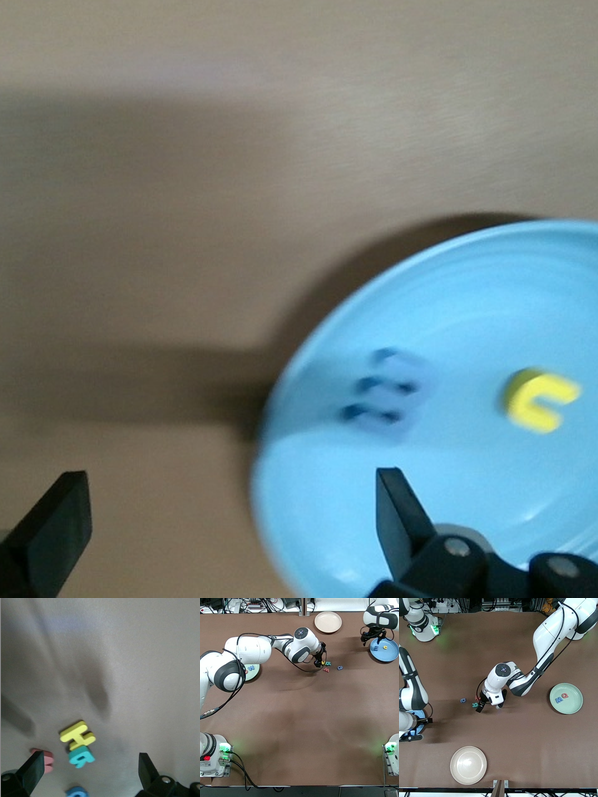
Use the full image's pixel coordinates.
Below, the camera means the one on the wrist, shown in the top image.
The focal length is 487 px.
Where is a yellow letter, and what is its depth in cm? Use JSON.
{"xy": [521, 404], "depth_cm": 19.5}
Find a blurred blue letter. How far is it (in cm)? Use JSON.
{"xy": [382, 391], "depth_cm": 19.2}
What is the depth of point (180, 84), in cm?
16.4
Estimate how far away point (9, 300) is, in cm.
18.3
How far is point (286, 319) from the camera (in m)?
0.190
